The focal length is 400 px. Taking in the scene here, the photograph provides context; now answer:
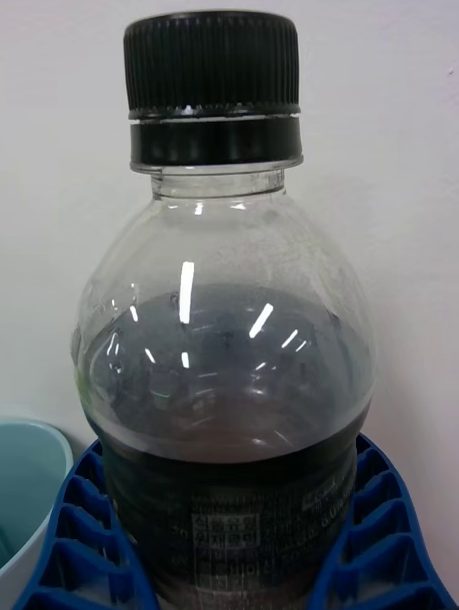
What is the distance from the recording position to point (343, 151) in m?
0.180

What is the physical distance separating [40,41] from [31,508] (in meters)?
0.361

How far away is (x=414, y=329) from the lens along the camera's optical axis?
197mm

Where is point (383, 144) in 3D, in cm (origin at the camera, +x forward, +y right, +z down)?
(17.5, 6.9, -7.2)

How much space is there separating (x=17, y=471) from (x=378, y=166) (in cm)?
36.2

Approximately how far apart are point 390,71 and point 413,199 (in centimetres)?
5.6

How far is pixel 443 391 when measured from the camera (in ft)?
0.674

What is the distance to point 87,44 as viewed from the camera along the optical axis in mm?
202

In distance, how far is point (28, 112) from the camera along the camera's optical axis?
8.64 inches

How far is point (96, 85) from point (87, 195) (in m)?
0.058

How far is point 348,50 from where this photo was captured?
6.66 inches

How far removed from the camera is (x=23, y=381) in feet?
1.026

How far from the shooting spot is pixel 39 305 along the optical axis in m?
0.272

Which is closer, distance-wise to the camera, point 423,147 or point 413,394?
point 423,147

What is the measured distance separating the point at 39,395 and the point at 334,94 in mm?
295

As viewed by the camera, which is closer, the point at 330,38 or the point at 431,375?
the point at 330,38

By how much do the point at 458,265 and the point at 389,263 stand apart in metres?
0.032

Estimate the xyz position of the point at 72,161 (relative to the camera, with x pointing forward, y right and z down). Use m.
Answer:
(0.222, -0.089, -0.082)

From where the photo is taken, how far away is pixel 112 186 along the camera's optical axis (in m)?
0.220

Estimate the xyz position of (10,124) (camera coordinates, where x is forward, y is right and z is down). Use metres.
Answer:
(0.225, -0.127, -0.105)

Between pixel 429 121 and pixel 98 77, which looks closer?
pixel 429 121
